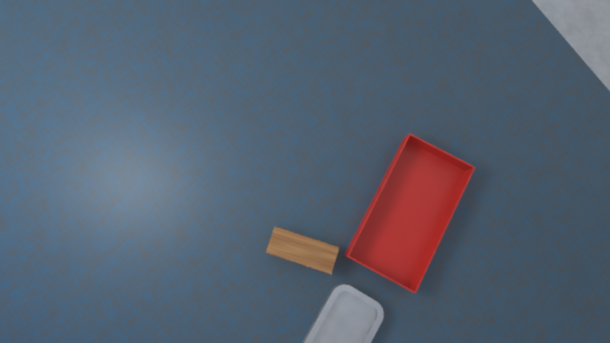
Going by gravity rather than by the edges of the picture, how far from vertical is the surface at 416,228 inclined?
90°.

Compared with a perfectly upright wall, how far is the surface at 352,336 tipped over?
90°.

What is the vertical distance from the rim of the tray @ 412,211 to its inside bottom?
1.0 in.

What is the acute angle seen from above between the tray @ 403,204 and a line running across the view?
62°.

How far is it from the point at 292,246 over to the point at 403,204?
5.9 in.

